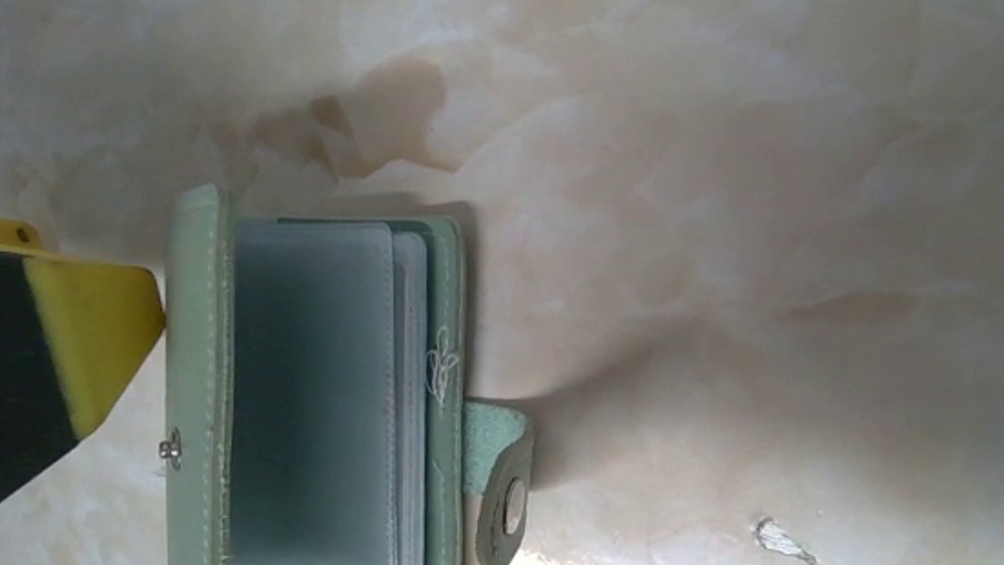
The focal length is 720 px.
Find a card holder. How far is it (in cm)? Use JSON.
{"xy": [328, 478], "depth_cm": 17.2}
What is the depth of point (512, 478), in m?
0.15
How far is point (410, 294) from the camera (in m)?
0.16
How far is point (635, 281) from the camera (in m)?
0.15
